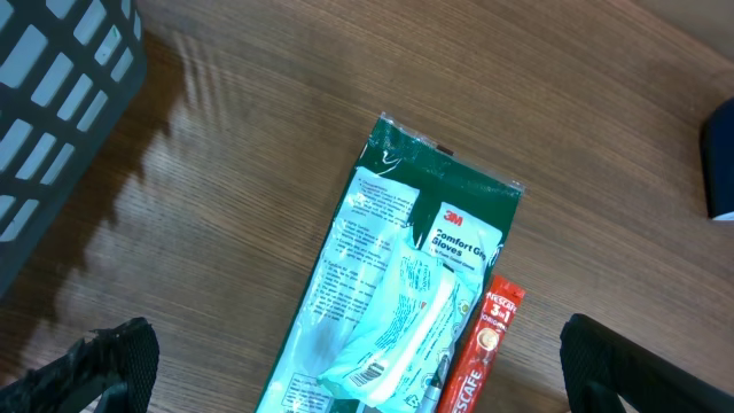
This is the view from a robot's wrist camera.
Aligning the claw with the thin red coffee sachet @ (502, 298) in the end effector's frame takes 11.1 centimetres right and 12.9 centimetres down.
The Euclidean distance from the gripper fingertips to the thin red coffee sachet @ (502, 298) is 24.0 centimetres.
